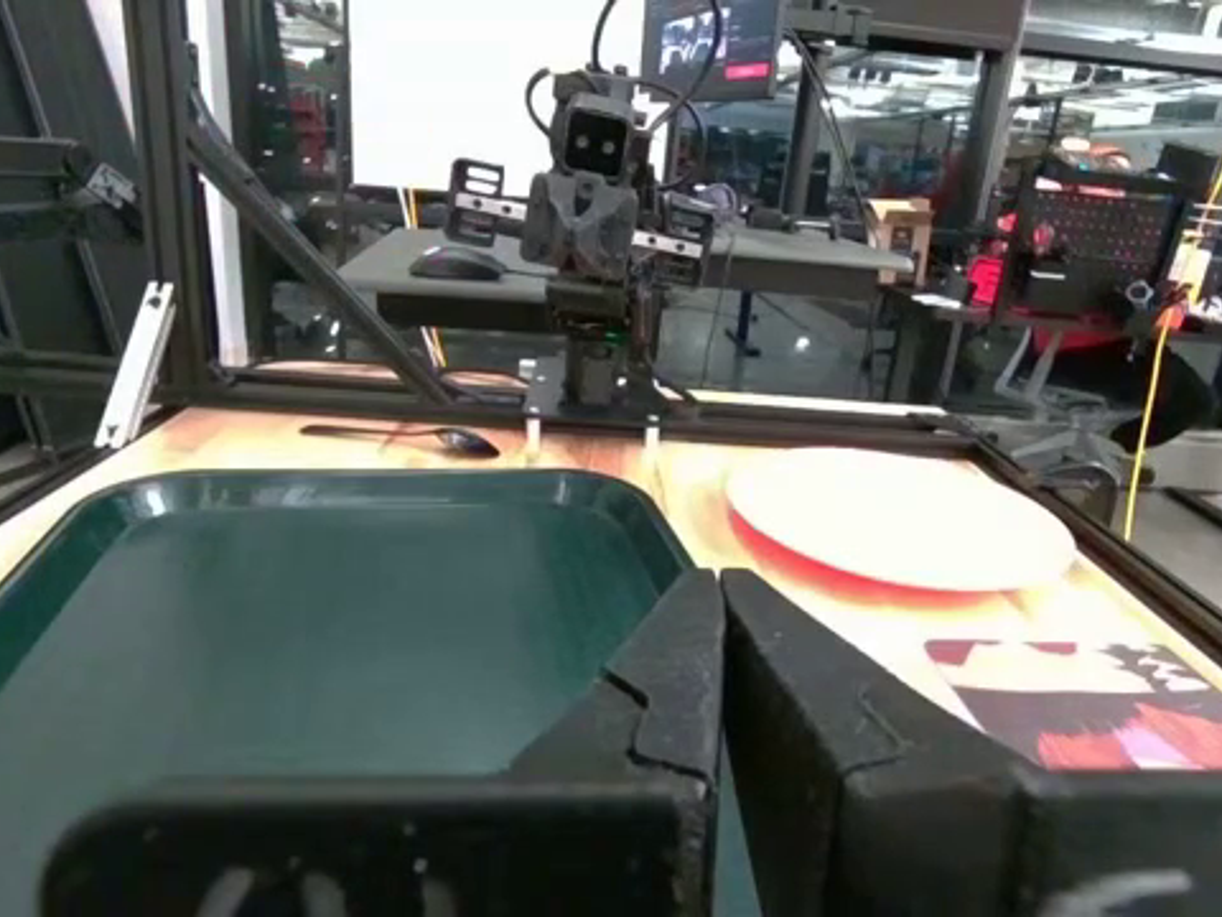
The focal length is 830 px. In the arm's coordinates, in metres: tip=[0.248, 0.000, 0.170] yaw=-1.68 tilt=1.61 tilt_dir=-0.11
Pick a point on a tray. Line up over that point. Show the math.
Tray: pixel (301, 625)
Where the gripper would land: below the picture
Offset right in the picture ≈ -0.173 m
Offset up in the picture ≈ 0.280 m
Picture right, in the arm's axes = (cos(yaw), sin(yaw)) = (cos(-1.68), sin(-1.68)) = (-0.109, -0.994)
Picture up, in the arm's axes = (-sin(yaw), cos(yaw)) = (0.994, -0.109)
Move = offset right × picture right + offset up × picture up = -0.173 × (-0.109, -0.994) + 0.280 × (0.994, -0.109) = (0.297, 0.141) m
Goal = tip + move = (0.248, 0.000) + (0.297, 0.141) = (0.545, 0.141) m
Distance to move = √(0.297² + 0.141²) = 0.329 m
Lined up to begin with (within 0.02 m)? 0.329 ≥ 0.02, so no
